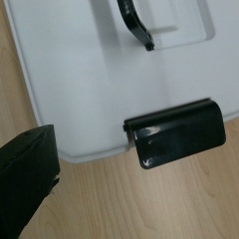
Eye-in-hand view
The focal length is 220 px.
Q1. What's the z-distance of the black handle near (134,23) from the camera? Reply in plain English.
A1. It's roughly 0.121m from the lens.

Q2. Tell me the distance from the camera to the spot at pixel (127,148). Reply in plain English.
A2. Close to 0.159m.

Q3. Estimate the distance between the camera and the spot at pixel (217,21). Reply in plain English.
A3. Its depth is about 0.162m.

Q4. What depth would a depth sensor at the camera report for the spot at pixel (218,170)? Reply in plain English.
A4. I'd estimate 0.303m.

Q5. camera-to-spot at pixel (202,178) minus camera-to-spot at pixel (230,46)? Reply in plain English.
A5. It's 0.138m deeper.

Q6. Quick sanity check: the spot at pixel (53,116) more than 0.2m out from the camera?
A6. no

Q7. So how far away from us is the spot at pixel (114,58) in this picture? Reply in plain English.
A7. The spot at pixel (114,58) sits about 0.153m away.

